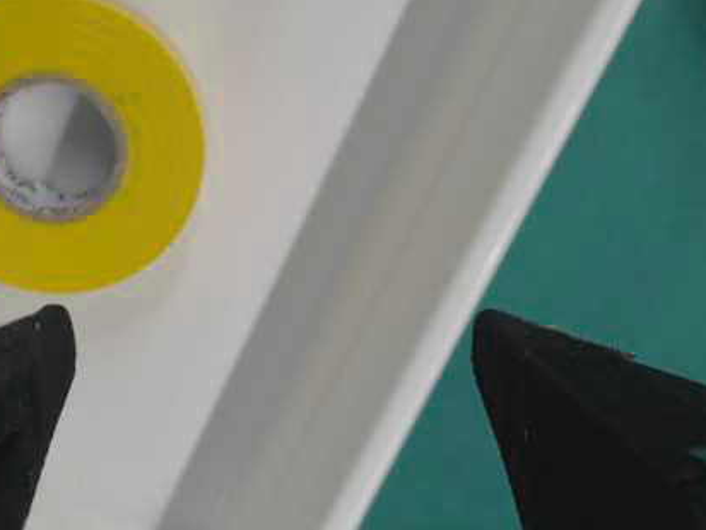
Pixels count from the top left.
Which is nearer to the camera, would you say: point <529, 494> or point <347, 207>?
point <529, 494>
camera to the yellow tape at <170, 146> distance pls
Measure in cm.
25.7
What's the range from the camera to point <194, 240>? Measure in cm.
28.6
